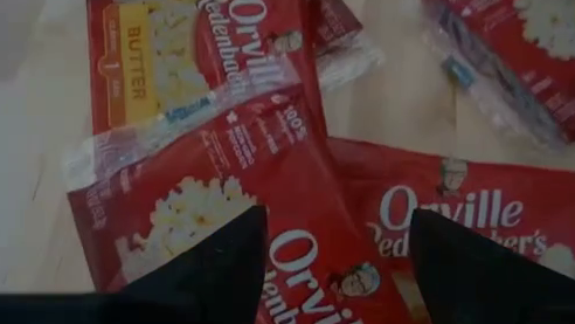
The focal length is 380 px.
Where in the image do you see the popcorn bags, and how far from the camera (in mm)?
(319, 263), 134 mm

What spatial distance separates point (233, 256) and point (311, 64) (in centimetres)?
11.8

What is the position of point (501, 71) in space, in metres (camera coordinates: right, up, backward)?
(0.102, 0.043, -0.173)

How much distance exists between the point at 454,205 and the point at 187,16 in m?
0.145

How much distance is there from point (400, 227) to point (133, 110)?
0.409ft

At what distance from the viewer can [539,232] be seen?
141 millimetres

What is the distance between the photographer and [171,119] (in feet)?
0.545

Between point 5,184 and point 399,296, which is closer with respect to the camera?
point 399,296

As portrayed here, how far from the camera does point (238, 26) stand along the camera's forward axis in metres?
0.176

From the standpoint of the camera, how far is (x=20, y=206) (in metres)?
0.188

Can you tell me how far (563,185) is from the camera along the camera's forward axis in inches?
5.63

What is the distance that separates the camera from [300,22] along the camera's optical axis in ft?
0.577

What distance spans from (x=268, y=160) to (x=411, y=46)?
10.5cm

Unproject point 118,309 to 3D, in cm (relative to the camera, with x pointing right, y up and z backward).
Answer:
(-1.6, -1.4, -3.7)

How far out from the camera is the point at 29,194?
190 millimetres

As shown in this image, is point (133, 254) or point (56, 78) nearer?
point (133, 254)

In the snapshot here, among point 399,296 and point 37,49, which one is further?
point 37,49

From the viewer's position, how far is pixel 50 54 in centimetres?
22.1
